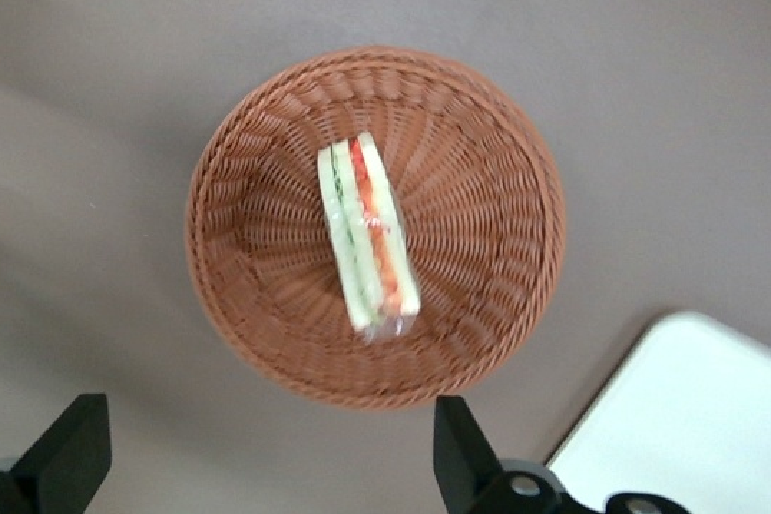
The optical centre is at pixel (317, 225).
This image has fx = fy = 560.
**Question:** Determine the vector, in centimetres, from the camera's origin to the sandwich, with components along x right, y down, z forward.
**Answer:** 3.5, 0.5, 39.3

